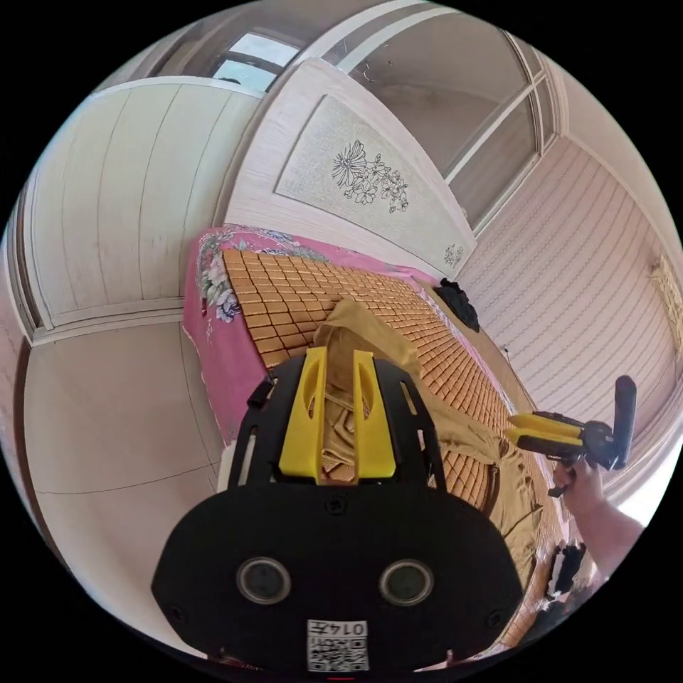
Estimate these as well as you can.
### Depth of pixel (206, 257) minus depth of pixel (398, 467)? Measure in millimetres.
Approximately 310 mm

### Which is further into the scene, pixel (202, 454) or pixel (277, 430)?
Pixel (202, 454)

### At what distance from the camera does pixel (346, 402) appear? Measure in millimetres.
Approximately 263 mm

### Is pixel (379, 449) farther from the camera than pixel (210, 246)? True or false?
False

